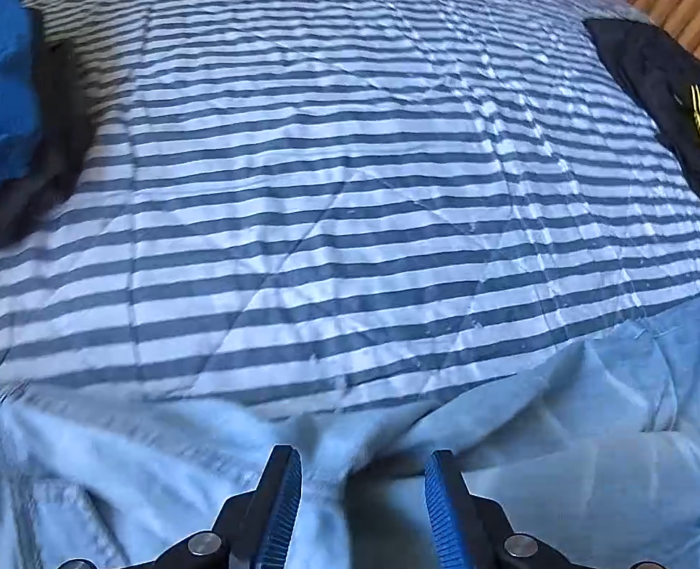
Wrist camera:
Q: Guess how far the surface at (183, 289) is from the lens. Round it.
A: Roughly 23 cm.
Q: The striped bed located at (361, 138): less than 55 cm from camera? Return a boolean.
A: True
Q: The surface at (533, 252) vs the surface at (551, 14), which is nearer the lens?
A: The surface at (533, 252).
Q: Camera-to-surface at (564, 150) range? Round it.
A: Roughly 35 cm.
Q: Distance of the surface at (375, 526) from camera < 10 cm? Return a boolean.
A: False
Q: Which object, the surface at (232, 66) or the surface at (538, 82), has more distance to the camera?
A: The surface at (538, 82).
